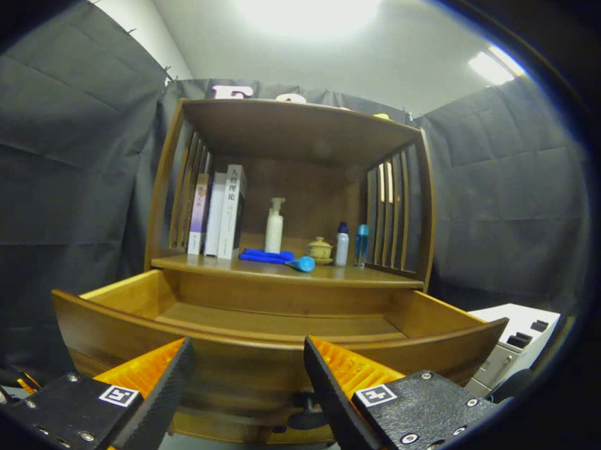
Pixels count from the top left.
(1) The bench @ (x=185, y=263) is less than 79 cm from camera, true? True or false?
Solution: true
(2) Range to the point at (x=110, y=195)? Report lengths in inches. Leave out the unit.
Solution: 29.3
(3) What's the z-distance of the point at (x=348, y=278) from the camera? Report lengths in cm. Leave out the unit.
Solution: 40.5
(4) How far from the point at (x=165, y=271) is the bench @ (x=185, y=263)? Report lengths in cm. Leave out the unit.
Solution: 4.5
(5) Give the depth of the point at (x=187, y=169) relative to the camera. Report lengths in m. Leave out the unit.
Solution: 0.501
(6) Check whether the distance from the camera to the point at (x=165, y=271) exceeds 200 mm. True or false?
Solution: true
